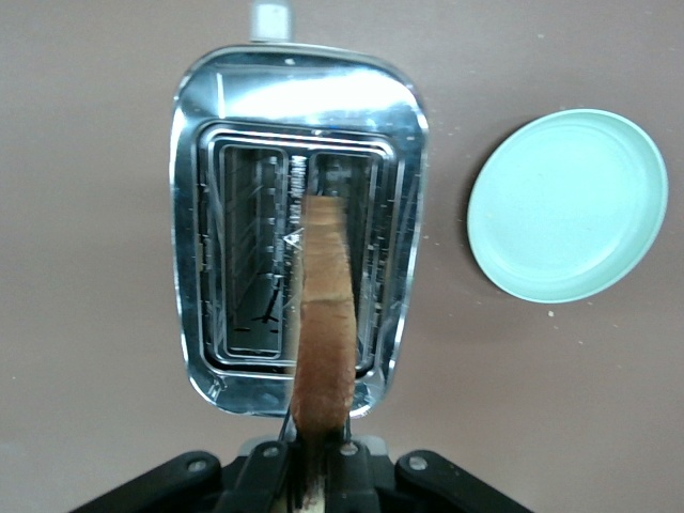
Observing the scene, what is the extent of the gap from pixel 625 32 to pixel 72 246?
1.944 ft

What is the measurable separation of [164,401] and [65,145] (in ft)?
1.023

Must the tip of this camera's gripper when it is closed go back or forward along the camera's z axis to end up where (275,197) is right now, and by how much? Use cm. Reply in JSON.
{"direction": "forward", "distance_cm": 9.0}

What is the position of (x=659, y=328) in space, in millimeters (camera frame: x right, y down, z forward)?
(374, 80, 488)

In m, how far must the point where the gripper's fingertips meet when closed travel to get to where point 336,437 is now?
0.038

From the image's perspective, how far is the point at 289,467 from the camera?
115mm

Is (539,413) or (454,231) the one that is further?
(539,413)

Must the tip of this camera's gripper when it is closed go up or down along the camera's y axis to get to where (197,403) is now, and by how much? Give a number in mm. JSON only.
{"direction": "down", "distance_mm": 116}

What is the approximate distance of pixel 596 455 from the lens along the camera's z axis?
0.552 metres

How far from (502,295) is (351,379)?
0.381 metres

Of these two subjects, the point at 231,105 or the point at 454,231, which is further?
the point at 454,231

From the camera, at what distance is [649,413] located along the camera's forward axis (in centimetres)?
52.9

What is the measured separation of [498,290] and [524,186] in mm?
119

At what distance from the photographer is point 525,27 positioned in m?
0.379

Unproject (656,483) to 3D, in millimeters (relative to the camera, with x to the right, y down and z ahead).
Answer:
(431, 308, 570)

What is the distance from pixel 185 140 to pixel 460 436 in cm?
48.9

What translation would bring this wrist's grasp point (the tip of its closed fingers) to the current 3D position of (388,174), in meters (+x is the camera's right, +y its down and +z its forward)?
(0.035, -0.113, 0.078)

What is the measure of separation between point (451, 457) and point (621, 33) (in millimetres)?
516

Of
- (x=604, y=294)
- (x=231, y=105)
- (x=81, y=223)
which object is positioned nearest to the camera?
(x=231, y=105)

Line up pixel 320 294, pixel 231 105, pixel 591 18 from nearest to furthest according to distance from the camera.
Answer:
pixel 320 294 < pixel 231 105 < pixel 591 18

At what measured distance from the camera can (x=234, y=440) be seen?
0.536m

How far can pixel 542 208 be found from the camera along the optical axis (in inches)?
17.01

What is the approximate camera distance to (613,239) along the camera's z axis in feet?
1.442

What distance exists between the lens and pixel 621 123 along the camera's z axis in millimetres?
389

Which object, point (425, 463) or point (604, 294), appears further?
point (604, 294)

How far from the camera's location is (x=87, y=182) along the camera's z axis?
0.420 metres

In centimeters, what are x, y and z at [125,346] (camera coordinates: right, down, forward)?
(-26.0, 10.1, 48.5)
